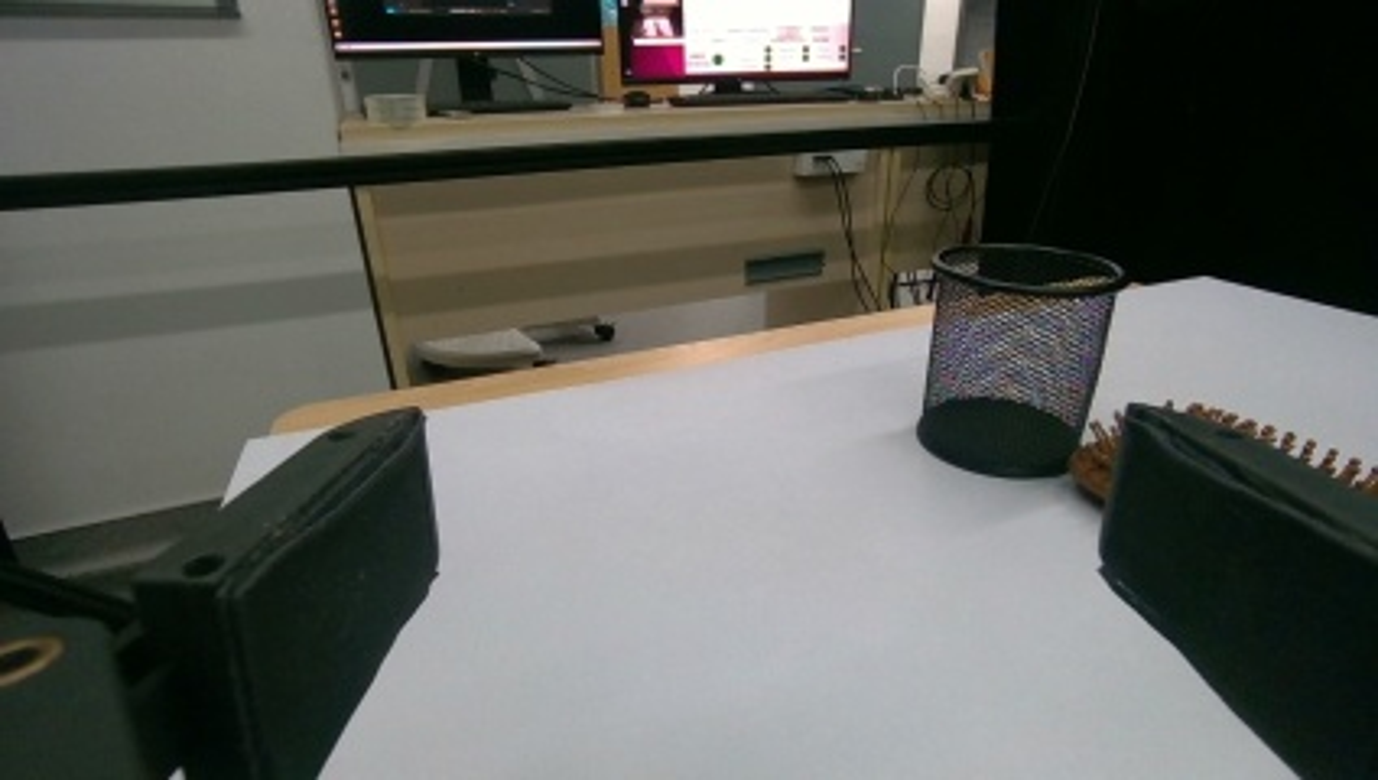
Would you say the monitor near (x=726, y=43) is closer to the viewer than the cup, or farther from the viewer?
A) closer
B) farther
B
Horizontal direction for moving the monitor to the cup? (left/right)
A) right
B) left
A
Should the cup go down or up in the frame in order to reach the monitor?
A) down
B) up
B
